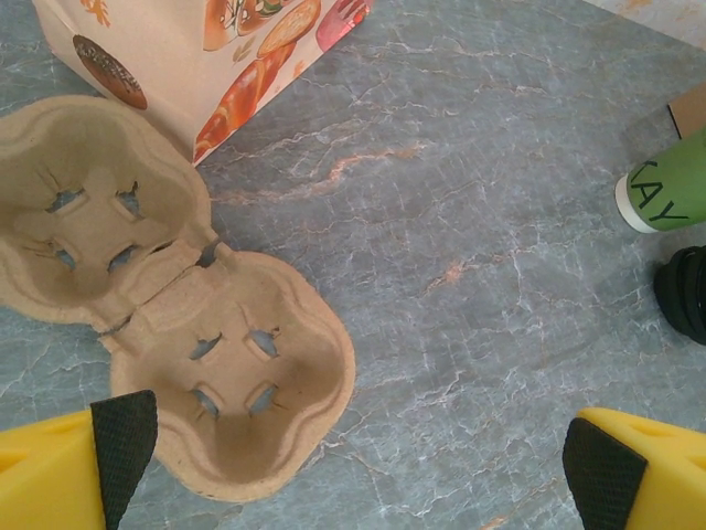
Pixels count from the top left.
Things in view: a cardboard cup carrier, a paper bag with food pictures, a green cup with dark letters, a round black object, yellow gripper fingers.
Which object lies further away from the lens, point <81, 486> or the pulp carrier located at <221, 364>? the pulp carrier located at <221, 364>
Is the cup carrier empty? Yes, there is nothing in the cup carrier.
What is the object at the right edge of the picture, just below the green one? A round black object
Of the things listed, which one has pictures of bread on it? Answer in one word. Bag
